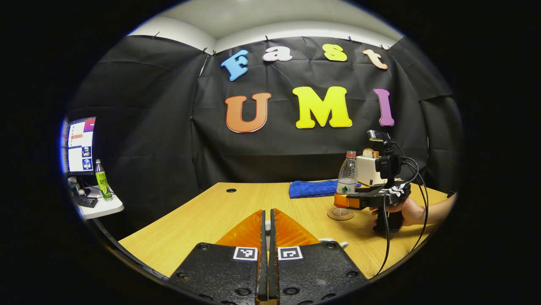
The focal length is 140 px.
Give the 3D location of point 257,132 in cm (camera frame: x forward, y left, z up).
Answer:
(69.9, 6.7, 13.1)

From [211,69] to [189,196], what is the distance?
104.5 centimetres

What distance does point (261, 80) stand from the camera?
0.72 meters

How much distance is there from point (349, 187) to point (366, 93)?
27.50 inches

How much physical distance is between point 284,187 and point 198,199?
390 mm

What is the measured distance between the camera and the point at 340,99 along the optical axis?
61.3 cm

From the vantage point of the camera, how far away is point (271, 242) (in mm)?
80

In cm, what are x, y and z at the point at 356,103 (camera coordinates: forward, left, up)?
(59.6, -49.7, 32.8)

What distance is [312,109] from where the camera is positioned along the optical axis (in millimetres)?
648

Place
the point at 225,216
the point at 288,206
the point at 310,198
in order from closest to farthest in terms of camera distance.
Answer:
the point at 225,216, the point at 288,206, the point at 310,198

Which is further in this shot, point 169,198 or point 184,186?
point 184,186

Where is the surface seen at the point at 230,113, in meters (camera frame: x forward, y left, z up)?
(0.735, 0.236, 0.271)

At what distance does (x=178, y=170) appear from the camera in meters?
0.62

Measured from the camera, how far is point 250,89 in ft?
2.40

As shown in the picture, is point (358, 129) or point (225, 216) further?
point (358, 129)

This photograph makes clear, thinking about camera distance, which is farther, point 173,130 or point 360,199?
point 173,130

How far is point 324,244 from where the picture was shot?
6.4 cm

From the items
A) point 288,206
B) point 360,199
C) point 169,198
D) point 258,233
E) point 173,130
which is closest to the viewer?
point 258,233

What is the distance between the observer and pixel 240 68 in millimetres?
749

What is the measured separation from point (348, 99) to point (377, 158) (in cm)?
39.6

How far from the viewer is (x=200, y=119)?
733 millimetres

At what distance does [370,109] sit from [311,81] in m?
0.40

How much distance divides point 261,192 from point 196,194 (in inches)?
17.80
